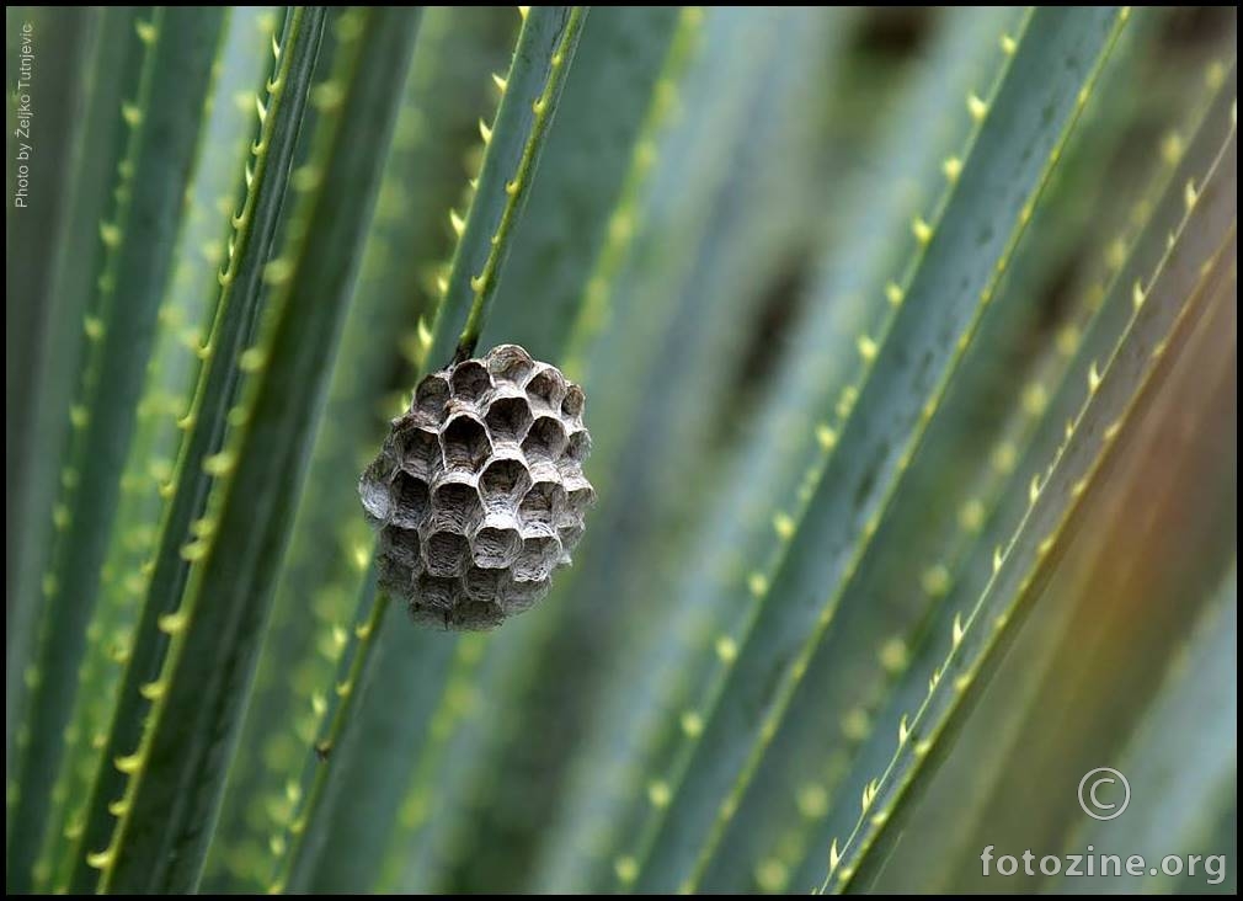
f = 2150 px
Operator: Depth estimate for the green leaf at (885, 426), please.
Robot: 26.6 cm
